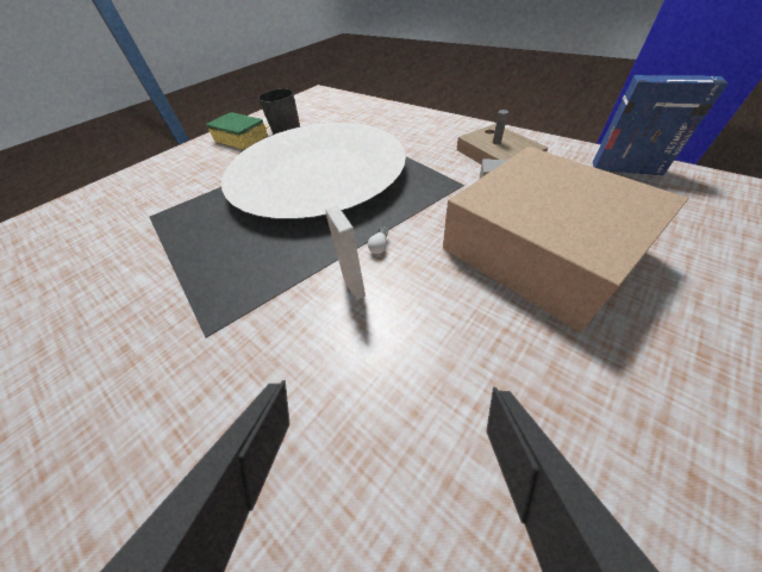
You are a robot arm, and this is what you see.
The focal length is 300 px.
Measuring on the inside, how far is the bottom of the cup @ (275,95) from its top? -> roughly 59 millimeters
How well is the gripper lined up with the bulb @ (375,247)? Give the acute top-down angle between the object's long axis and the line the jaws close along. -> roughly 72 deg
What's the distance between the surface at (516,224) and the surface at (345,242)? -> roughly 147 millimeters
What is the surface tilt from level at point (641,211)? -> roughly 0 deg
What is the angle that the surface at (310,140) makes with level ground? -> roughly 21 deg
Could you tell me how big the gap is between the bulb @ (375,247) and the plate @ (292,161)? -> roughly 44 millimeters
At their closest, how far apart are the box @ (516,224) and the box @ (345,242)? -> roughly 104 millimeters
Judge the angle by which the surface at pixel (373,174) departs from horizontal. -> roughly 17 deg
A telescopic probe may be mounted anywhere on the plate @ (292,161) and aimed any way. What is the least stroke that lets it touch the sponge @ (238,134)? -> roughly 49 millimeters
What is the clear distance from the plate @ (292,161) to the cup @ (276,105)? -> roughly 37 millimeters
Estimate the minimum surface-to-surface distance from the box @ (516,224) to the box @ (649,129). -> roughly 120 millimeters
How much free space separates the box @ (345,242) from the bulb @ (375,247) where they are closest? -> roughly 32 millimeters
